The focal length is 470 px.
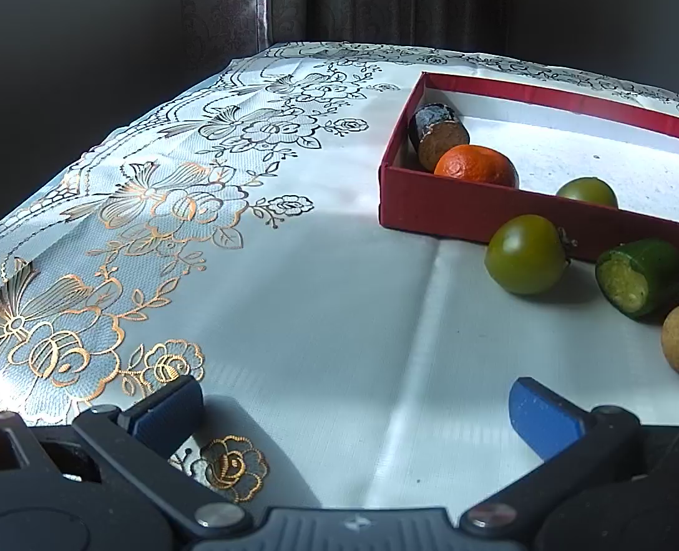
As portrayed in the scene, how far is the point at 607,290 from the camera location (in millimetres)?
183

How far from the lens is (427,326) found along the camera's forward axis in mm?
178

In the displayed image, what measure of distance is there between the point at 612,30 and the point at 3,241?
131.0cm

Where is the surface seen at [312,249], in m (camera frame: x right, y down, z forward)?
(-0.012, -0.012, 0.218)

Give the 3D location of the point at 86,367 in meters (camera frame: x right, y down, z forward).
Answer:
(-0.098, 0.036, 0.159)

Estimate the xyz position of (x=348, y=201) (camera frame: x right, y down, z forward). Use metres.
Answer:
(0.005, -0.040, 0.251)

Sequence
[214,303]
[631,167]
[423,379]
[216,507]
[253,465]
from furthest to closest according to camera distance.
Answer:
[631,167]
[214,303]
[423,379]
[253,465]
[216,507]

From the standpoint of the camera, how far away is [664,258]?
0.535ft

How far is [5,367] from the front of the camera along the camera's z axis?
6.14 inches

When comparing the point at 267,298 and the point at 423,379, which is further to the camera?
the point at 267,298

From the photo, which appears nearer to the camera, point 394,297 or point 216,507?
point 216,507

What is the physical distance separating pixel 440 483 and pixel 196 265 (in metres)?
0.143

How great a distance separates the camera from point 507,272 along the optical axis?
0.181 m

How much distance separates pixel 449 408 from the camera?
148 mm

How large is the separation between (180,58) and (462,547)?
0.808 meters

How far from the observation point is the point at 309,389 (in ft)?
0.508

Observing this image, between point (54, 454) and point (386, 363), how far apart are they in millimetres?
114

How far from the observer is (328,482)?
127mm

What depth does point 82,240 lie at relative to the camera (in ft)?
0.746

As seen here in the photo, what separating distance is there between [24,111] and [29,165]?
8.5 cm

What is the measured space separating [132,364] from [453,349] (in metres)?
0.121

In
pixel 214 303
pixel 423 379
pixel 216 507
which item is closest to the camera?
pixel 216 507

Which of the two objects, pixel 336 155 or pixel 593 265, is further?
pixel 336 155
